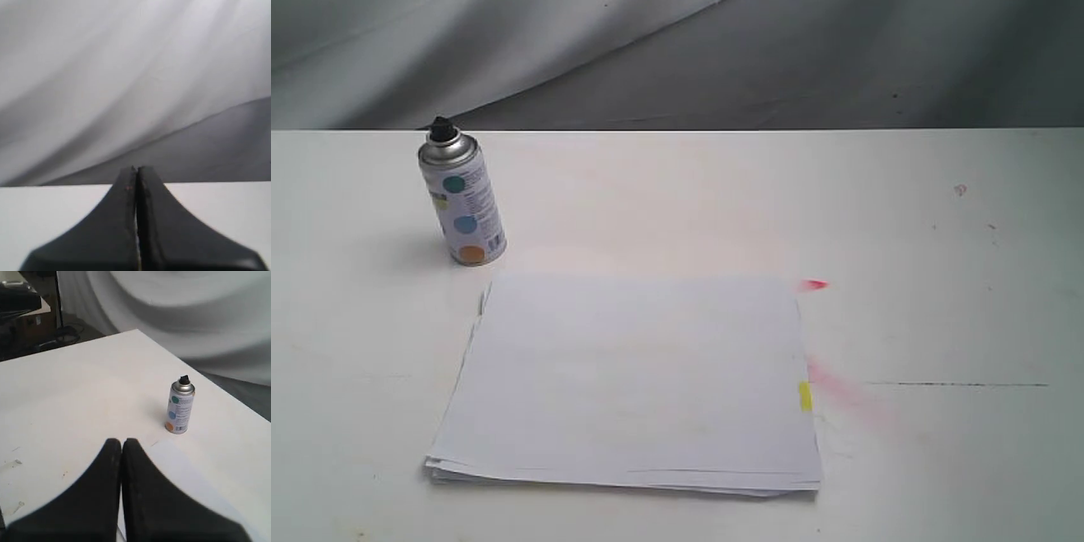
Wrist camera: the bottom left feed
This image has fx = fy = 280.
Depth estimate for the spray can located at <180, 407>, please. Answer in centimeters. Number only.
70.3

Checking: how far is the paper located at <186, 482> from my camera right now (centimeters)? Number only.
64.8

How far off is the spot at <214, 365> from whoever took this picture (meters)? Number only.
1.174

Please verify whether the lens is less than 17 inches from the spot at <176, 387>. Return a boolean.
false

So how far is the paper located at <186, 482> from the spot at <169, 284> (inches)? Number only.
38.6

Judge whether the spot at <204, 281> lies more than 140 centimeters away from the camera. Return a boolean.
false

